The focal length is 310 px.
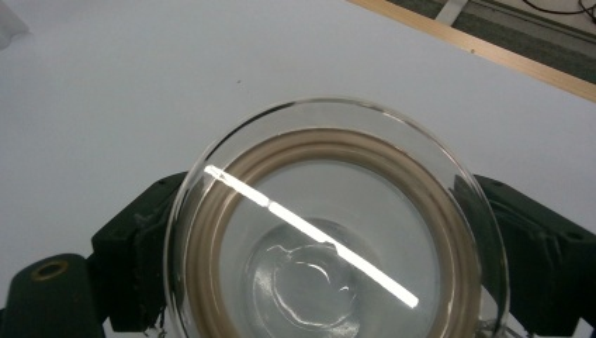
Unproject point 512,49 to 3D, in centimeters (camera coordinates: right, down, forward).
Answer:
(83.3, -45.9, 117.4)

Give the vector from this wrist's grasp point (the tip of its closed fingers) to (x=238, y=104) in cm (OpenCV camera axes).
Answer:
(-5.1, -5.2, 10.7)

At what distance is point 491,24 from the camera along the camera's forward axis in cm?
123.1

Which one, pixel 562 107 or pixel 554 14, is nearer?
pixel 562 107

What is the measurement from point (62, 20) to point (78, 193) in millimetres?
167

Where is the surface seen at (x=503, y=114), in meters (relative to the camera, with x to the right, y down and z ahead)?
(0.150, -0.039, 0.221)

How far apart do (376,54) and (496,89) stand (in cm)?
9.5

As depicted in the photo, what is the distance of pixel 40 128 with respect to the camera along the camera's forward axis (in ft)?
0.675

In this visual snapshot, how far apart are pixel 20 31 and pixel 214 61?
16.0 cm

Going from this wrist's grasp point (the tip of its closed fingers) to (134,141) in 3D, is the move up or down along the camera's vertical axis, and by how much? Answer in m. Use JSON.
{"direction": "up", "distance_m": 0.025}

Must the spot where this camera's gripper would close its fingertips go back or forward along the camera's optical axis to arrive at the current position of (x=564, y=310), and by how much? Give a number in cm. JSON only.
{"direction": "back", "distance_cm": 4.9}

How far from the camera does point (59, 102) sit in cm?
21.6

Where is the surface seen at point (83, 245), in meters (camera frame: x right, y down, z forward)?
(-0.121, 0.044, 0.172)

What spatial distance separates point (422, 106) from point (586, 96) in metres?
0.130

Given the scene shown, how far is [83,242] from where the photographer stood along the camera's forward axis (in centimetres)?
17.3

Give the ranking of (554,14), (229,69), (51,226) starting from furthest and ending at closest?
(554,14), (229,69), (51,226)

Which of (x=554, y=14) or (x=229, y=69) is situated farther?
(x=554, y=14)

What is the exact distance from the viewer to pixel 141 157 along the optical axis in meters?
0.198

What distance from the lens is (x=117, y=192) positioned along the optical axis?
0.612 ft

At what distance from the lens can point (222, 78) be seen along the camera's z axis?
0.230m

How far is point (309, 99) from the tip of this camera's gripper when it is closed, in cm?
12.1

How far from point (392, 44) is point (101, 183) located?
238 millimetres

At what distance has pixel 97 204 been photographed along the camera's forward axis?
18.3 cm

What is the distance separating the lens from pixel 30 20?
25.3 centimetres

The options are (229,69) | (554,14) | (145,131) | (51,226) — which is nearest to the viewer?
(51,226)

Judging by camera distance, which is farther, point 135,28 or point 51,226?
point 135,28

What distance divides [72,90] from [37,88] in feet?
0.084
